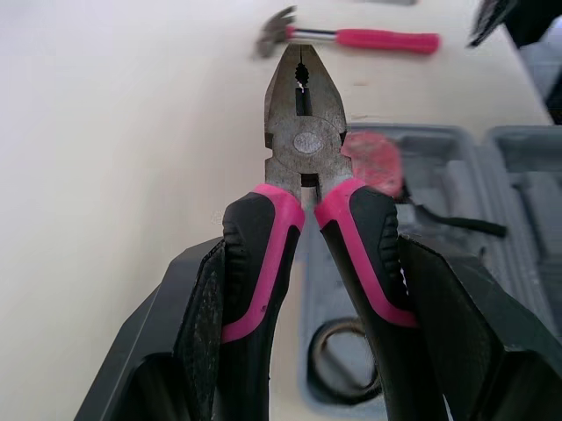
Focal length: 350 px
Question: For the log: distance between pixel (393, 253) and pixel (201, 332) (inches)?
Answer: 1.9 inches

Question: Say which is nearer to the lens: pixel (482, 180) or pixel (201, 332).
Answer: Pixel (201, 332)

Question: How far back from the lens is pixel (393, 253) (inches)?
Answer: 3.3 inches

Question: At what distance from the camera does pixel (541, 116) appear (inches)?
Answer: 10.8 inches

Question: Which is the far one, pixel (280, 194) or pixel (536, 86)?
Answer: Pixel (536, 86)

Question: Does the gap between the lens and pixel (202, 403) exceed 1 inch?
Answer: Yes

